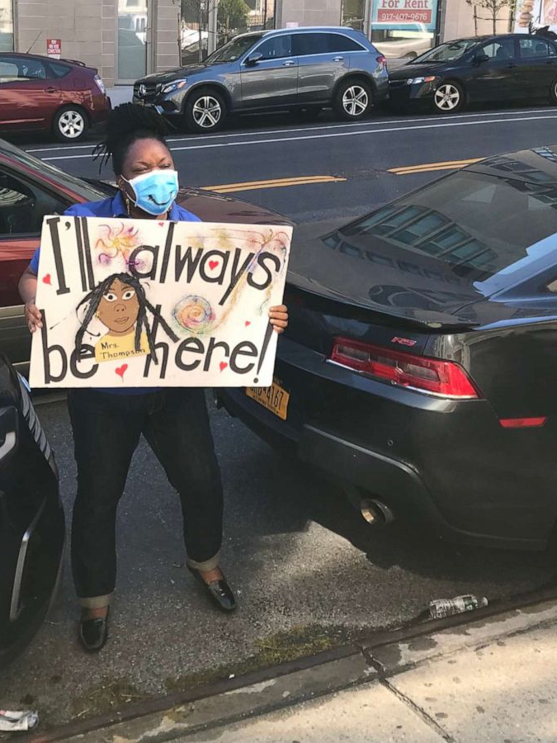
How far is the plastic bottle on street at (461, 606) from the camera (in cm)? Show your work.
Endpoints: (428, 611), (488, 600)
True size ~ 21.8 cm
Apparent size = sqrt((488 - 428)**2 + (611 - 600)**2) = 61 px
Focal length ~ 990 px
Depth = focal length * true size / apparent size = 990 * 21.8 / 61 = 353.8 cm
